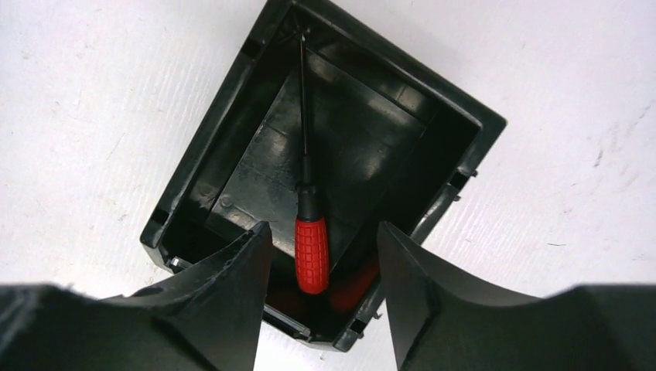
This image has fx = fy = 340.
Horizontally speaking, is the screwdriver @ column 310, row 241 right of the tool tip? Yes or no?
no
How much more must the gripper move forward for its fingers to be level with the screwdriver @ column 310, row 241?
0.035 meters
